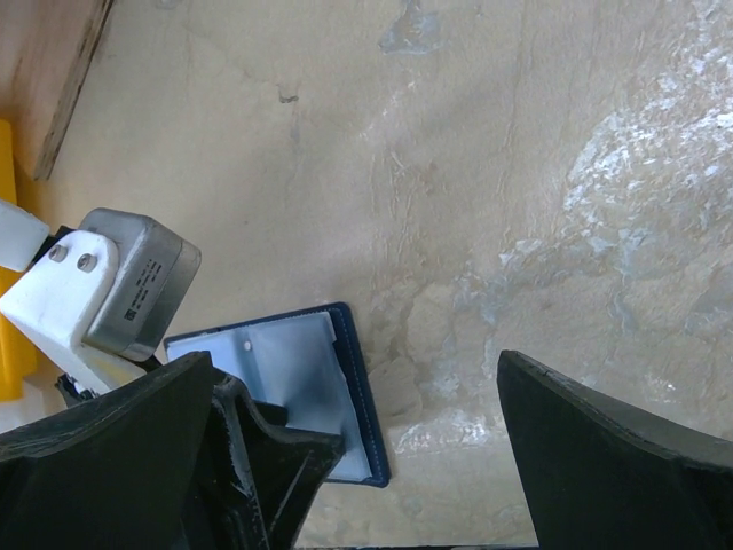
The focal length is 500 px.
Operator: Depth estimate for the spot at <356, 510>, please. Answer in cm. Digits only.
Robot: 28.9
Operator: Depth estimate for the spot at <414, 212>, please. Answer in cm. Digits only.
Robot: 24.2
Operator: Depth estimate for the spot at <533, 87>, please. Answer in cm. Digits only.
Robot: 20.5
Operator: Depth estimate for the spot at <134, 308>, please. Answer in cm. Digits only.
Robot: 15.7
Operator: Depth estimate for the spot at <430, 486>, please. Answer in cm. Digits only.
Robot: 26.0
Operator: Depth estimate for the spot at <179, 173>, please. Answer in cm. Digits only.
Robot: 32.4
